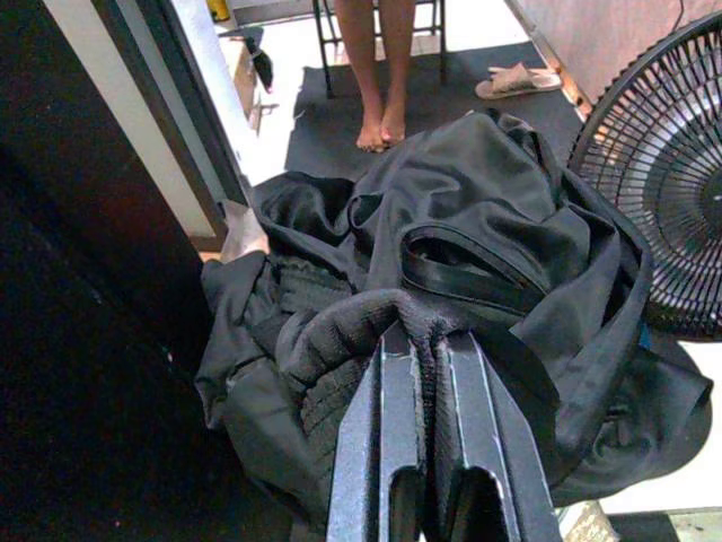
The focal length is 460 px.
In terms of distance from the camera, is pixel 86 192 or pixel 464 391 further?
pixel 86 192

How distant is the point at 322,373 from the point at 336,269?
198mm

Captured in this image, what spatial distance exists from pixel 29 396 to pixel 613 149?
488 millimetres

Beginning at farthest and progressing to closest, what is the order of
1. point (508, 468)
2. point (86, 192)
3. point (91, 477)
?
1. point (86, 192)
2. point (91, 477)
3. point (508, 468)

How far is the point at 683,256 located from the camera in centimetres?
47.6

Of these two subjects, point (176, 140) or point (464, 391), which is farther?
point (176, 140)

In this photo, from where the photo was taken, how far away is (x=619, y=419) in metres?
0.268

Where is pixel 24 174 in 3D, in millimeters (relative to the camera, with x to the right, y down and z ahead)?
(-164, -48, 222)

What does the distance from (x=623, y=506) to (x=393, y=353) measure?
767 mm

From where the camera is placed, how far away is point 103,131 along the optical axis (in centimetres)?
28.7

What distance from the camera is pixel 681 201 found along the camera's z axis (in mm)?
461

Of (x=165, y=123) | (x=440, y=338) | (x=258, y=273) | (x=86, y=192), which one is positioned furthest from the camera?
(x=165, y=123)

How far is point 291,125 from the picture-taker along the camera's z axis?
59.04 inches

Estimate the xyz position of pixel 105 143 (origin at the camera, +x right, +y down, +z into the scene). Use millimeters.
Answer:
(-162, -81, 287)

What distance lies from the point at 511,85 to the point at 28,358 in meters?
1.542

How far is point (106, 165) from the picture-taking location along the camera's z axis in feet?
0.937

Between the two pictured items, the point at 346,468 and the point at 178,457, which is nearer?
the point at 346,468

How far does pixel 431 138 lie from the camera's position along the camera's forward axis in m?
0.378

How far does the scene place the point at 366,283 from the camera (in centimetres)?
31.6

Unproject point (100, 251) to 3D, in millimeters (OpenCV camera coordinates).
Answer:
(-155, -13, 271)

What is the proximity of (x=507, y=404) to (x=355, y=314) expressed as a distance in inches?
1.92

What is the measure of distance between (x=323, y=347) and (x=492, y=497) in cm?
7.0

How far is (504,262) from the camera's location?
0.293 meters
